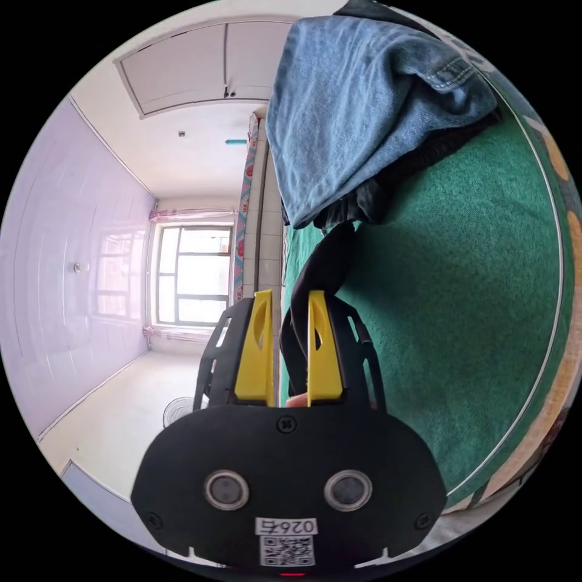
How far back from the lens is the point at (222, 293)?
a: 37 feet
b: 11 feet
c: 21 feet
b
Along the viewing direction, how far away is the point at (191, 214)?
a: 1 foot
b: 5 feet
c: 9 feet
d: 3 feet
c
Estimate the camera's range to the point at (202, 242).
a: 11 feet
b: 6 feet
a
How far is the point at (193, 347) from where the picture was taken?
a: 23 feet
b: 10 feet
b
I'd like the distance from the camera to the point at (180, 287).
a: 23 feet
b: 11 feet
b
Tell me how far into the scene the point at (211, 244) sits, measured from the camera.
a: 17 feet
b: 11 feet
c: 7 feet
b
